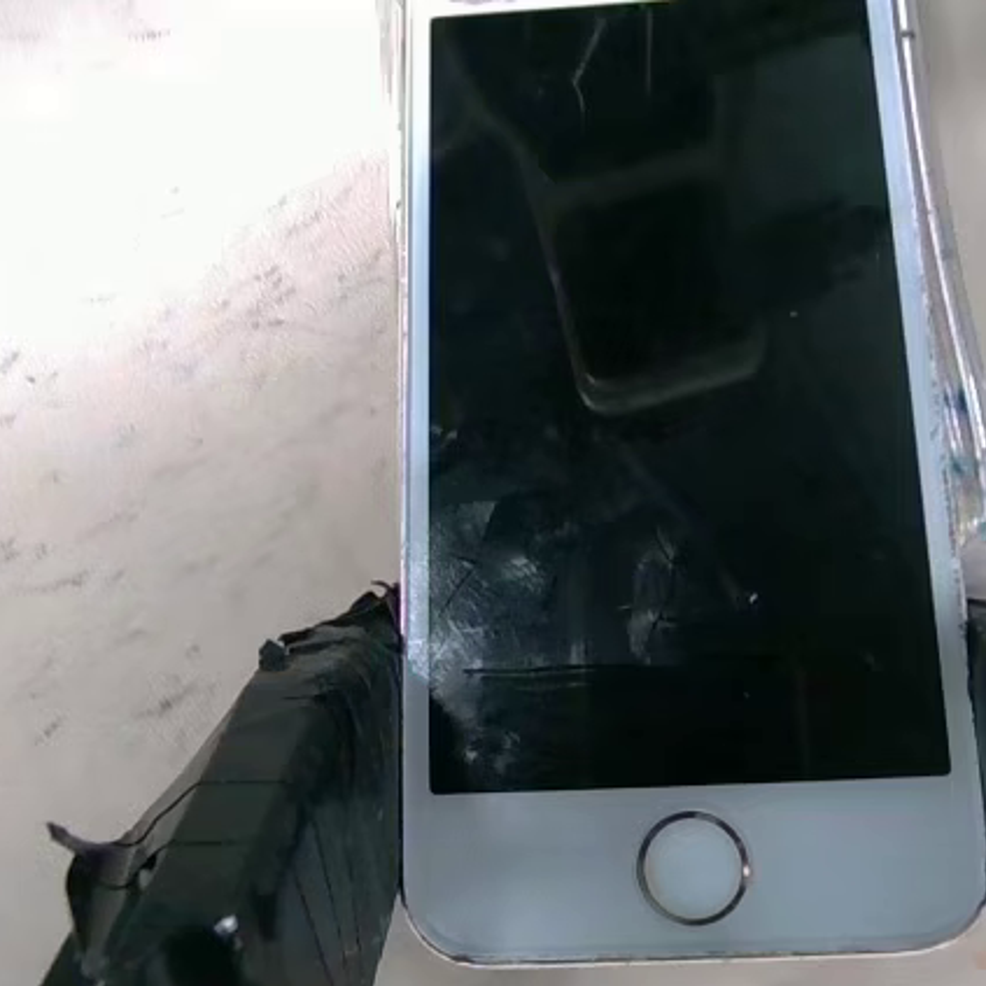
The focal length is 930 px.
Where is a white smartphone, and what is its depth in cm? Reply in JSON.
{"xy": [691, 716], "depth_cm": 8.9}
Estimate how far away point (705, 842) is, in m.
0.09
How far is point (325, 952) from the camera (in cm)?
6.9
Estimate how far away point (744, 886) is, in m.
0.09
